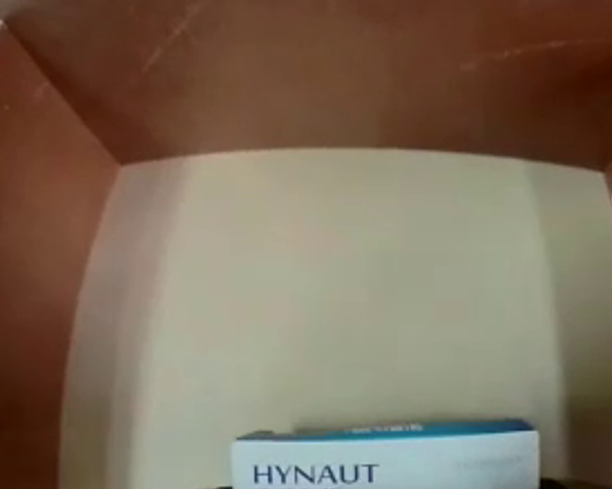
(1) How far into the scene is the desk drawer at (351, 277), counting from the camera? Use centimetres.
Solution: ~13 cm
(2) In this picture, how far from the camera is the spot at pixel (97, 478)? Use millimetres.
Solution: ~116 mm
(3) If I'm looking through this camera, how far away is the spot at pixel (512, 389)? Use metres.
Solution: ~0.10 m
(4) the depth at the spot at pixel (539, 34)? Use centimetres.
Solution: ~9 cm
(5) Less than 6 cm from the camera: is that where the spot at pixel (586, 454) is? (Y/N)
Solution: N
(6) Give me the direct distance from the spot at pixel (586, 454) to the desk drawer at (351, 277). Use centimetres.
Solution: ~12 cm
